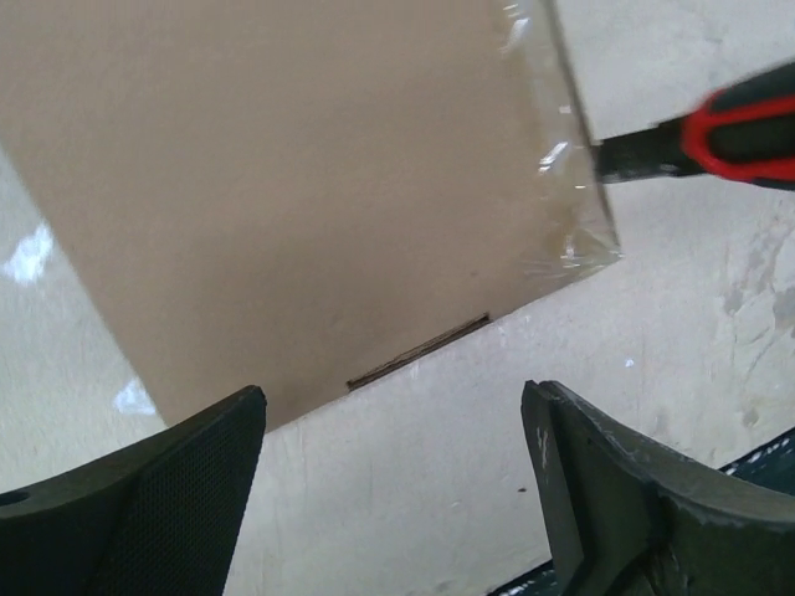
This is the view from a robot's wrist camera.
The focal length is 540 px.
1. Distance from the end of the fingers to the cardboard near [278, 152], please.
0.09 meters
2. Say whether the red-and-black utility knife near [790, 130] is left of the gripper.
no
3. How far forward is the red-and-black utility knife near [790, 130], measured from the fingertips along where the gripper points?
0.04 meters
